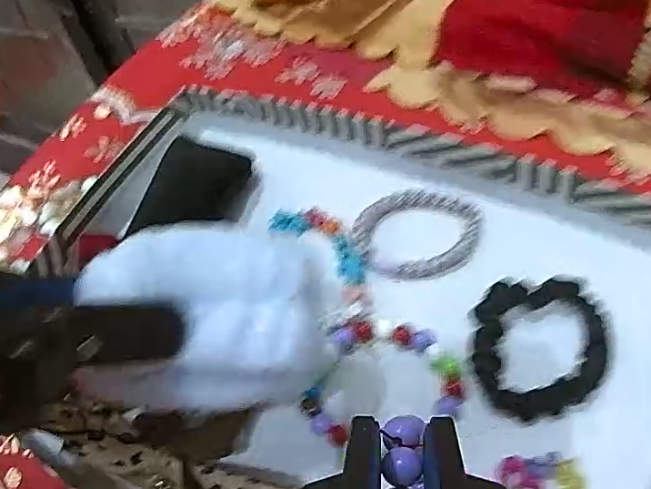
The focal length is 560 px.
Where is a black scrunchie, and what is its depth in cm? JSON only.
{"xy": [567, 392], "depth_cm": 22.4}
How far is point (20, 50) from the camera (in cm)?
119.0
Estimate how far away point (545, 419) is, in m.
0.226
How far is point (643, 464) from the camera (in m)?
0.209
